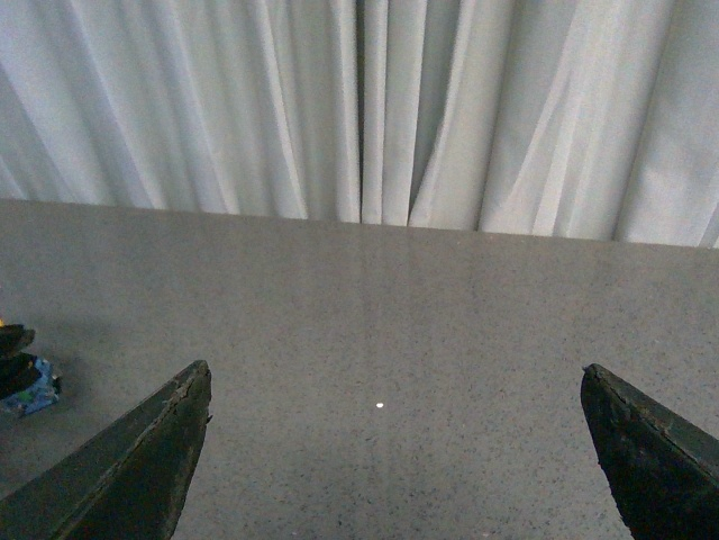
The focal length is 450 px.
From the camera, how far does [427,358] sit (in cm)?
43.8

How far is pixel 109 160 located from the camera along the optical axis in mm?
744

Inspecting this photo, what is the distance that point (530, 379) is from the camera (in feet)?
1.34

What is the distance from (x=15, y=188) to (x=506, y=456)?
91.8 cm

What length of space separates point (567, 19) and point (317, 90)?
31.2 cm

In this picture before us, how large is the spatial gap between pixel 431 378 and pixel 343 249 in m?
0.27

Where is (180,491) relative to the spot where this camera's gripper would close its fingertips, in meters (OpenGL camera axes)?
(-0.043, -0.019, 0.015)

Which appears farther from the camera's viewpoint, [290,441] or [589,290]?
[589,290]

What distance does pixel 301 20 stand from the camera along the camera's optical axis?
56.7 centimetres

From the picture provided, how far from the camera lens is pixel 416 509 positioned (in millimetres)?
309

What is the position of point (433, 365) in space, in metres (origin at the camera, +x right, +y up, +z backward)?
(0.070, -0.086, -0.428)

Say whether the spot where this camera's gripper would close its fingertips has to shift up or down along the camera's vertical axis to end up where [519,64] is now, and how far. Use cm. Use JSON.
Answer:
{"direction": "up", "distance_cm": 26.3}

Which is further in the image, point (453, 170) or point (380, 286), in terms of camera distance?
point (453, 170)

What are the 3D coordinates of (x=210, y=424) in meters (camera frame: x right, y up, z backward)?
(-0.126, -0.126, -0.376)

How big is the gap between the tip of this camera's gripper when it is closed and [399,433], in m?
0.28

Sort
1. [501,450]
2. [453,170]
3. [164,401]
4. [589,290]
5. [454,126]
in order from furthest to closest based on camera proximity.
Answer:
[453,170]
[454,126]
[589,290]
[501,450]
[164,401]

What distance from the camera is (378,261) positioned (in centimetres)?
59.6

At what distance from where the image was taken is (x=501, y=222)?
626mm

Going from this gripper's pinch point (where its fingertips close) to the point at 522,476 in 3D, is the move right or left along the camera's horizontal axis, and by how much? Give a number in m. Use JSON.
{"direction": "right", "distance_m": 0.112}

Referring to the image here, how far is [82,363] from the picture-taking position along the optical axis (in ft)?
1.46

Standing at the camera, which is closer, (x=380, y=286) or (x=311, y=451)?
(x=311, y=451)

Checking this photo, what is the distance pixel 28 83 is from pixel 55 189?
18.5 centimetres

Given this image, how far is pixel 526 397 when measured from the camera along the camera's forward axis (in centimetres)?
39.1

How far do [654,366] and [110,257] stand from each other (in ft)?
2.21

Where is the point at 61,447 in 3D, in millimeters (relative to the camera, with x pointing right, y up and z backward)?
(-244, -140, -362)

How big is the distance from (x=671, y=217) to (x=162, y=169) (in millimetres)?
754

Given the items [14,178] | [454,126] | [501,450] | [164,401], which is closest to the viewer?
[164,401]
